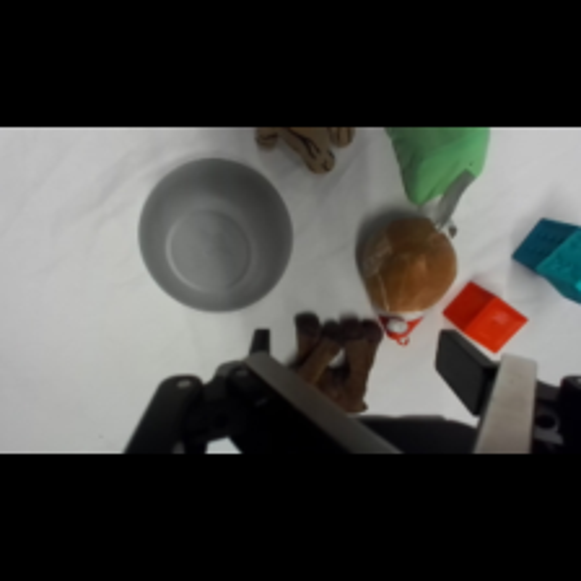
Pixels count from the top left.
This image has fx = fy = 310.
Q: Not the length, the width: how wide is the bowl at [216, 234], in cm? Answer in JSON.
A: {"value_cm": 15.2}
